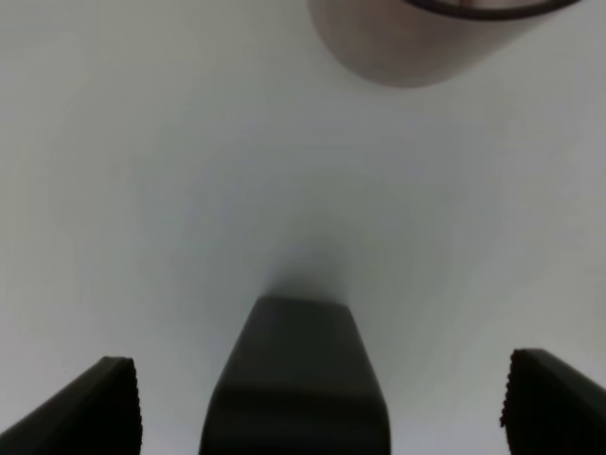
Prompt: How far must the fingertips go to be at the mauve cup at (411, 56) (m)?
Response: About 0.089 metres.

